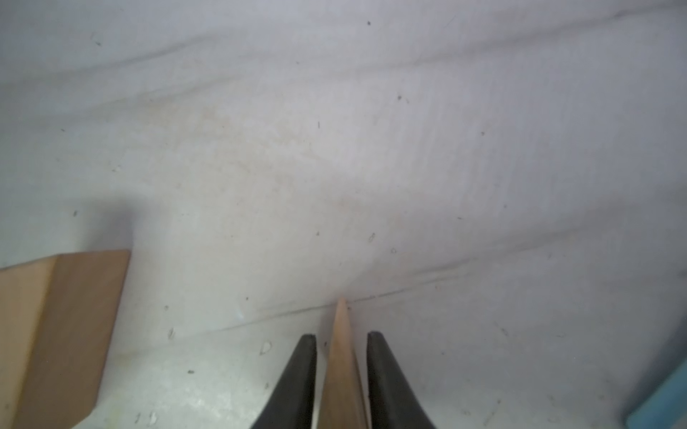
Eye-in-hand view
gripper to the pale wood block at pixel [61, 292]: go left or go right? left
